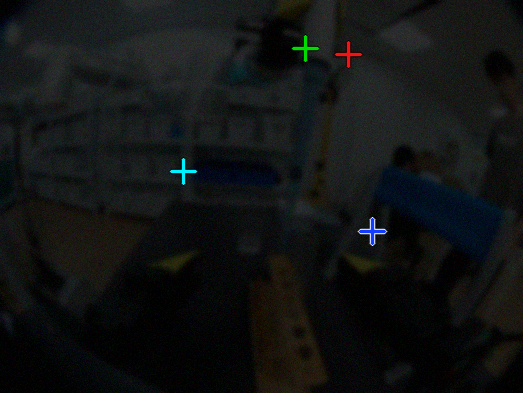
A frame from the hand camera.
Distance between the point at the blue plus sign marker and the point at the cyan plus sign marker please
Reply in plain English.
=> The point at the blue plus sign marker and the point at the cyan plus sign marker sit about 7.7 ft from each other.
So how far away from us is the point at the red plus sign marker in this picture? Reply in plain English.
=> The scene depth at the point at the red plus sign marker is 6.7 ft.
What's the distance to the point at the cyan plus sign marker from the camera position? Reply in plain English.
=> In this image, the depth of the point at the cyan plus sign marker is roughly 6.1 ft.
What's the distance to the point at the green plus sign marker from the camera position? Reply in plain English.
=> In camera coordinates, the point at the green plus sign marker has a depth of 0.3 ft.
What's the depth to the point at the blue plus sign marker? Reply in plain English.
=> From where the picture was taken, the point at the blue plus sign marker is about 7.0 ft away.
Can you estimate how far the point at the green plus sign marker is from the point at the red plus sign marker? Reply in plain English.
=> Measured point to point, the point at the red plus sign marker and the point at the green plus sign marker are 9.9 ft apart.
